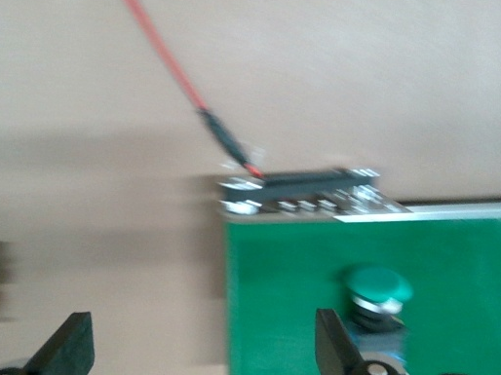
[INFO] depth of the green-capped button @ (377, 284): 0.275 m
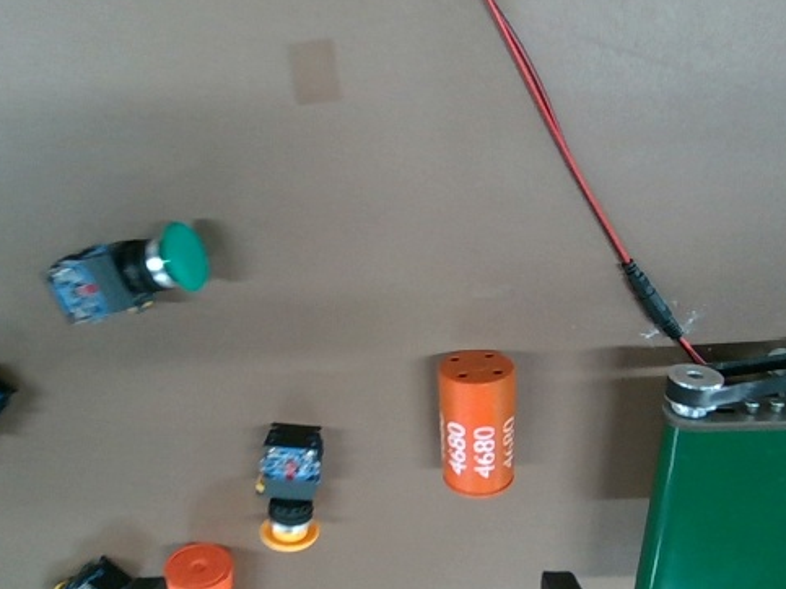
[INFO] depth of the orange cylinder @ (475, 379): 0.356 m
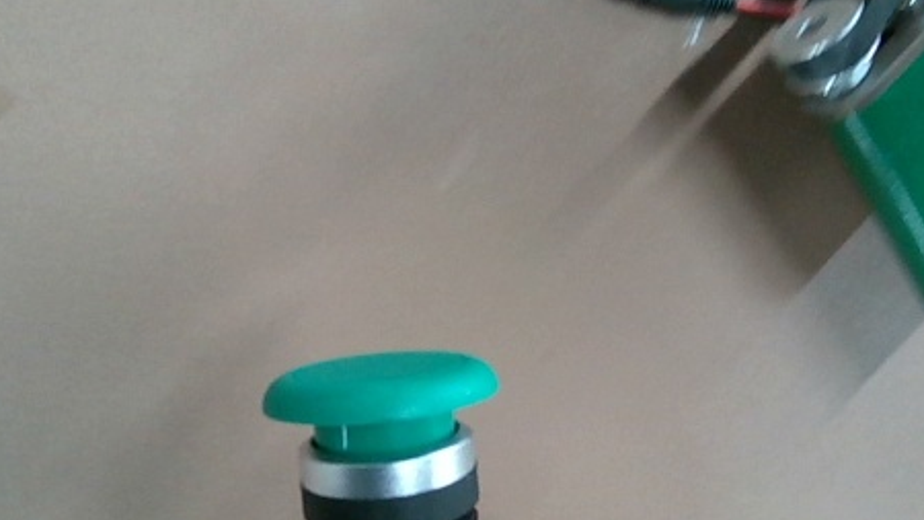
[INFO] depth of the green-capped button @ (374, 407): 0.120 m
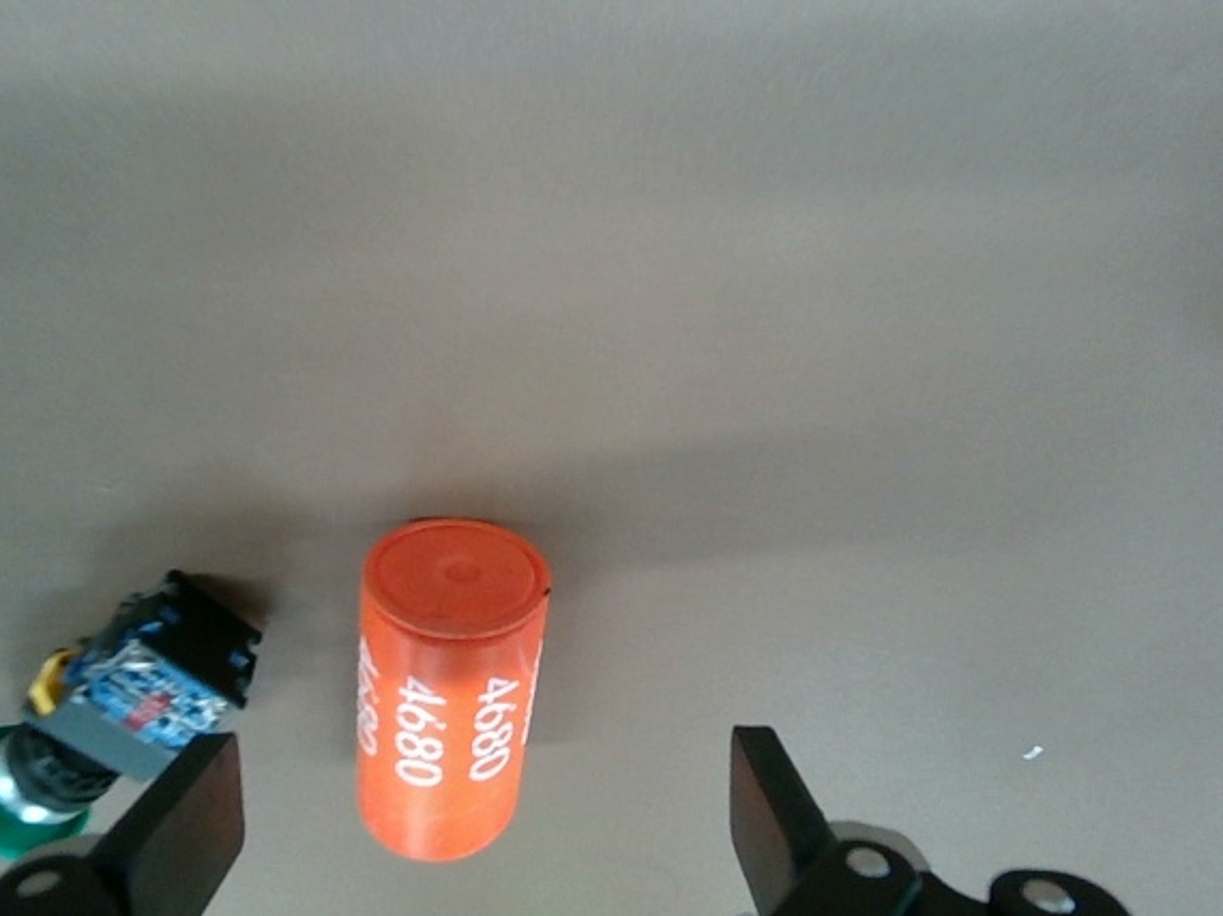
[INFO] depth of the orange cylinder @ (453, 595): 0.198 m
